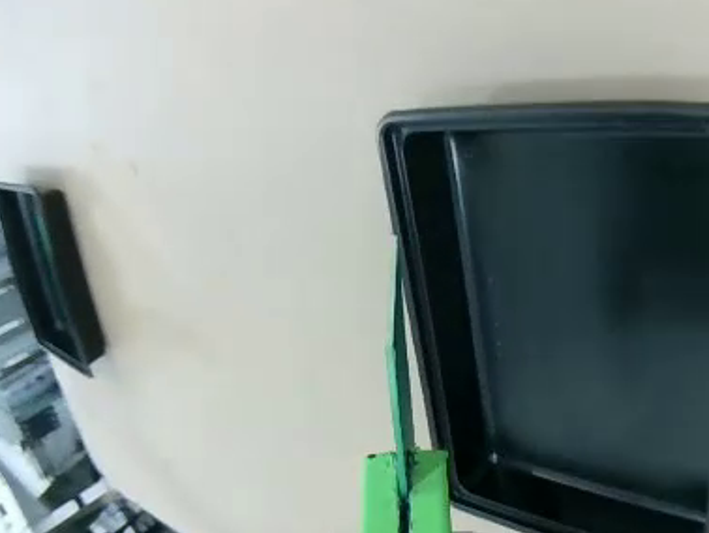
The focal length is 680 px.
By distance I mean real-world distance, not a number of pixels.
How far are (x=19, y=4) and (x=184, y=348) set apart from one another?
1.107 feet

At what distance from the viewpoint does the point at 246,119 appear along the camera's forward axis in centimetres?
36.1

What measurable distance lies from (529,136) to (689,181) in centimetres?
6.4

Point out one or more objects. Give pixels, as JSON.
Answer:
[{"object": "board", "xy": [396, 351]}]

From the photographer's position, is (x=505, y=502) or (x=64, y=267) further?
(x=64, y=267)

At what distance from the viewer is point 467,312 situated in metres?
0.30

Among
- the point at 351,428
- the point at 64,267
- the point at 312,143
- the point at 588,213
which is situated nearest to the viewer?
the point at 588,213

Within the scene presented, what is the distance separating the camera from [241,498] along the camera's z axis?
0.55m

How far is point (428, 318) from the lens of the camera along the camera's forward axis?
0.28 m

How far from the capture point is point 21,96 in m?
0.57

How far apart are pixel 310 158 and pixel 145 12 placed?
0.16 meters

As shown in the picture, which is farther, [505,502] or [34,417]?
[34,417]

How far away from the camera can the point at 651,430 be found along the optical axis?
255 mm

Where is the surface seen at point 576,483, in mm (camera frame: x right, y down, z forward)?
(102, 101, 292)

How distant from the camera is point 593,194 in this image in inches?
9.43

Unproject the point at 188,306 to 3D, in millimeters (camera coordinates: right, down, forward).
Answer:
(-120, 28, 479)

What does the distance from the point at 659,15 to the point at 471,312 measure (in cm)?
15.1

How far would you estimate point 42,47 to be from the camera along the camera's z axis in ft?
1.68
